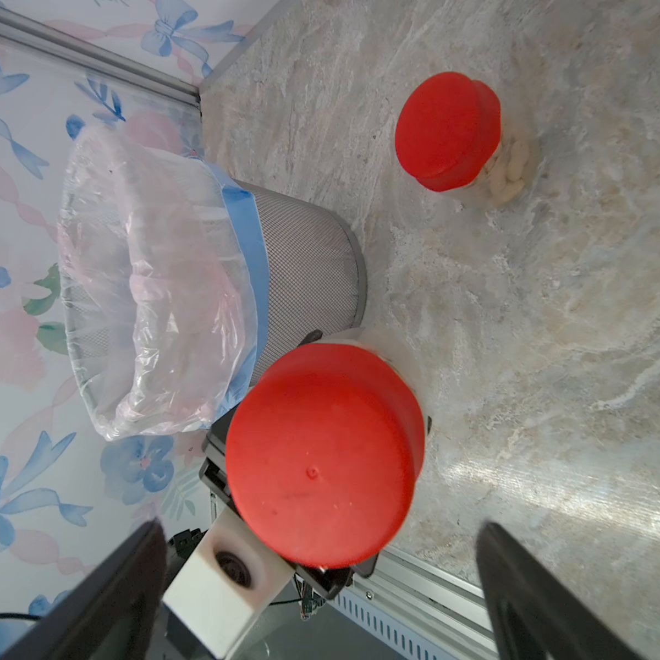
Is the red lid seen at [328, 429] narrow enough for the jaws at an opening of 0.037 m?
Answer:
no
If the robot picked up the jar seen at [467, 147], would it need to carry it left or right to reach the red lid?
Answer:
left
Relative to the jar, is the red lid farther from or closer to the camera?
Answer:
closer
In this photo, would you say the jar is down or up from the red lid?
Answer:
up
